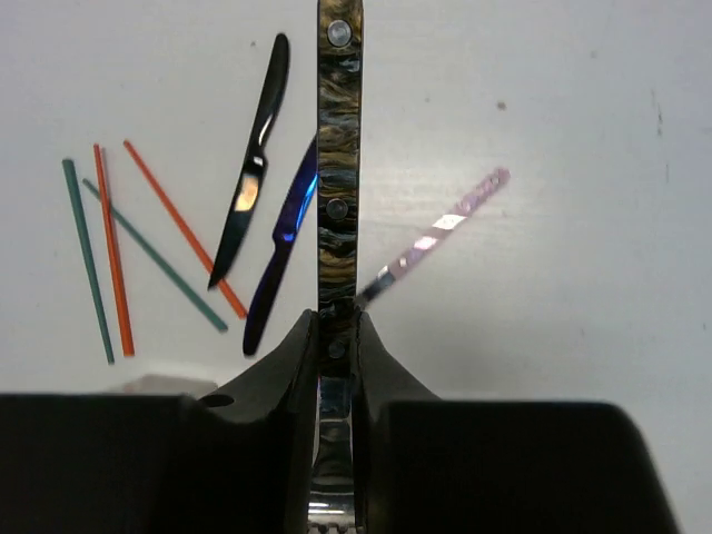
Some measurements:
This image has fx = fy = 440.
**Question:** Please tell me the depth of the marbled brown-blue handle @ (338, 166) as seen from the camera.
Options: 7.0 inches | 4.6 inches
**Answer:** 4.6 inches

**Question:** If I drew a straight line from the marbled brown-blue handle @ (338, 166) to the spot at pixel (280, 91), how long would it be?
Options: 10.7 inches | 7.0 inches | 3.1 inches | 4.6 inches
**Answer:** 10.7 inches

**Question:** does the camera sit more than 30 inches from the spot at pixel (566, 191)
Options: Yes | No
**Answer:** No

